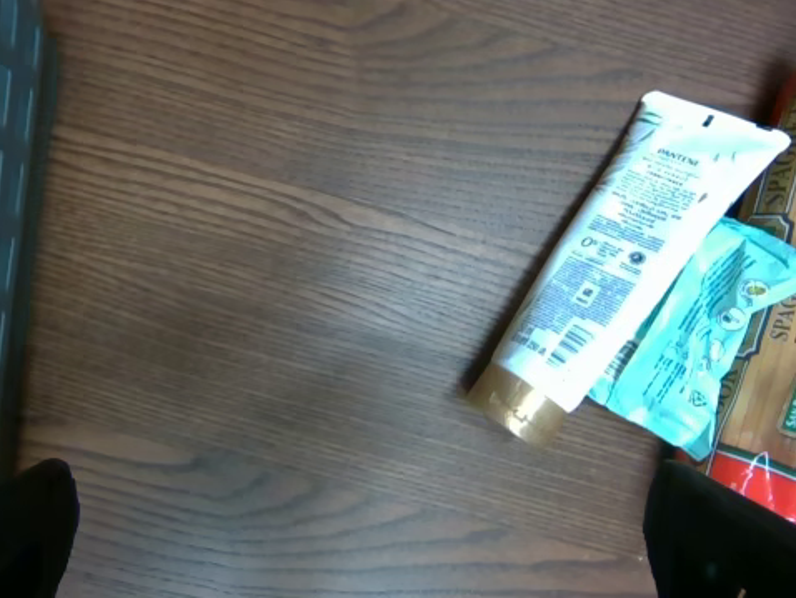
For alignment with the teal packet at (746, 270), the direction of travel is right.
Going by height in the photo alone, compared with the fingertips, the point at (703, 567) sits lower.
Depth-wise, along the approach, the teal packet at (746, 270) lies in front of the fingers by 18.6 cm.
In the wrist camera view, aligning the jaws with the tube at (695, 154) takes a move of 18.4 cm to the right and 1.6 cm up.
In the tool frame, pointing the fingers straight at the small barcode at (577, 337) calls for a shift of 11.4 cm to the right and 6.4 cm down.
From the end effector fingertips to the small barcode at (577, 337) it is 21.1 cm.
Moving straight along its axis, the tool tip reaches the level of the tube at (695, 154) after 22.2 cm.
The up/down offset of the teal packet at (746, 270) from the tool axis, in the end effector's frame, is 3.6 cm down.
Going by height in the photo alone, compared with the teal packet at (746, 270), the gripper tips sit lower.
